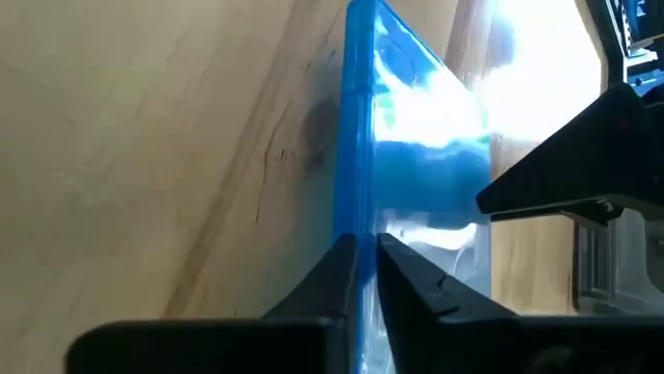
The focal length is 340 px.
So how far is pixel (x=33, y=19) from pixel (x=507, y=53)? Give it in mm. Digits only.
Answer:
334
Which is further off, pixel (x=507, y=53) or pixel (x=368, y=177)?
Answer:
pixel (x=507, y=53)
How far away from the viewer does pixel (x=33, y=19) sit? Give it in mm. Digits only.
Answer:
82
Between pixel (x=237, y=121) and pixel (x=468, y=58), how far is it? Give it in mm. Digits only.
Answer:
202
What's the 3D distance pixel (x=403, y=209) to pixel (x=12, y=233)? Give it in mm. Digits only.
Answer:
120
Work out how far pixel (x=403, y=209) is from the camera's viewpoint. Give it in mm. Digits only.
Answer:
138
